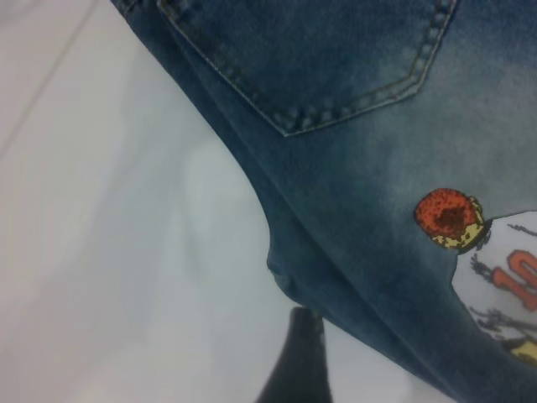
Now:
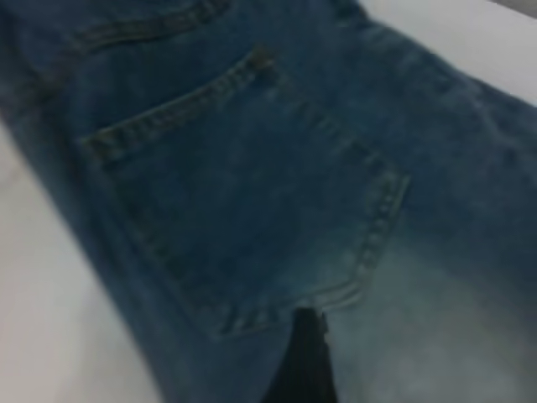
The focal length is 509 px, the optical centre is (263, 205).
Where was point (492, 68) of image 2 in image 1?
out of view
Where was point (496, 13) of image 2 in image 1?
out of view
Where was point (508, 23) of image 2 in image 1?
out of view
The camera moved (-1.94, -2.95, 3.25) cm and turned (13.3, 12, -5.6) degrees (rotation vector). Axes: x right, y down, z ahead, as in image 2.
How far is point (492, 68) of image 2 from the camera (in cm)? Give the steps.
In image 1: out of view, so can't triangulate
Depth ≈ 31.7 cm
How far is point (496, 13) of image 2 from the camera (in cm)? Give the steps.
In image 1: out of view, so can't triangulate
Depth ≈ 33.6 cm
